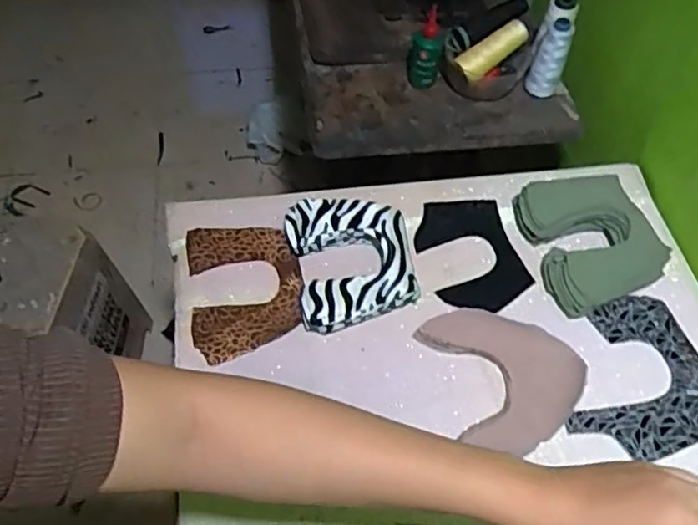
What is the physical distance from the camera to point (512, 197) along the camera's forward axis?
2.605ft

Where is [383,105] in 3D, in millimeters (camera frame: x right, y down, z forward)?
(50, -224, 894)

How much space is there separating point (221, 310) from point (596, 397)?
408mm

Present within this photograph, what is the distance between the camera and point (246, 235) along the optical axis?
737 mm

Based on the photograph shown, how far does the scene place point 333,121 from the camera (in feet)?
2.832

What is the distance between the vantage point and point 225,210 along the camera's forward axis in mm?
752

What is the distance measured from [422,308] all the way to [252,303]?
19.0 centimetres

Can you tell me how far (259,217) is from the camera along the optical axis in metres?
0.741

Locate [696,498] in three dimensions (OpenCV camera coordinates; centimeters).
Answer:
(17.6, 11.9, 31.6)

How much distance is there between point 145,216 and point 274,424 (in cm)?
143.8

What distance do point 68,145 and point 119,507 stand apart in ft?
3.313

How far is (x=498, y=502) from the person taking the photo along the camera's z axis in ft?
1.109

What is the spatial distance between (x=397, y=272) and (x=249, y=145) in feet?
3.763

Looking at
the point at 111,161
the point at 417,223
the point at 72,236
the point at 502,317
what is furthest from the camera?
the point at 111,161

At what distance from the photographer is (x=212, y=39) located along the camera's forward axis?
2048 mm

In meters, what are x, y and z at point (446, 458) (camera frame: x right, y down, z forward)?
(0.055, 0.110, 0.352)

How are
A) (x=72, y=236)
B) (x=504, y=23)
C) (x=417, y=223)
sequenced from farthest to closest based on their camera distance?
(x=72, y=236)
(x=504, y=23)
(x=417, y=223)

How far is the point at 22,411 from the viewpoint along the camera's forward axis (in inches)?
10.61

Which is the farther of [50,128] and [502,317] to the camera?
[50,128]

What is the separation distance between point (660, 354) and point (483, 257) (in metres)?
0.217

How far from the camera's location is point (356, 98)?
2.937 feet

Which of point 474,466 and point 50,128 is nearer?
point 474,466

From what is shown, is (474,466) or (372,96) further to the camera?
(372,96)
